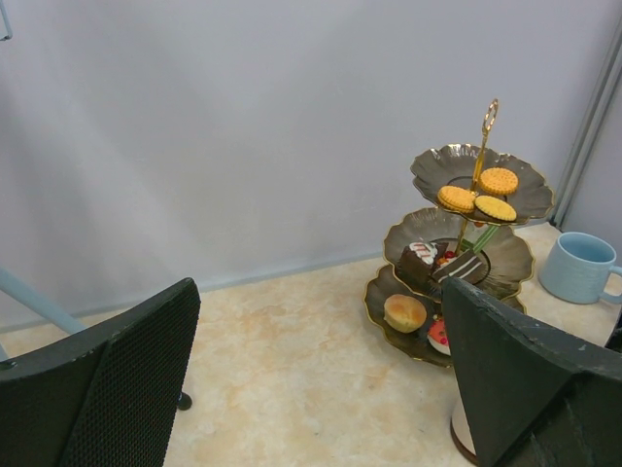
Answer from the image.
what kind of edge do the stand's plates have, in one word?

scalloped

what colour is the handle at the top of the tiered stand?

it's gold.

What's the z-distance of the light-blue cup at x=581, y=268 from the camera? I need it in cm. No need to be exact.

67

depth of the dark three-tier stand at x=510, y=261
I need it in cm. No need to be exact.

57

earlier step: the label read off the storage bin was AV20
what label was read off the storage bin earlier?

AV20

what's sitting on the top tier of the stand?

three round biscuits are on the top tier.

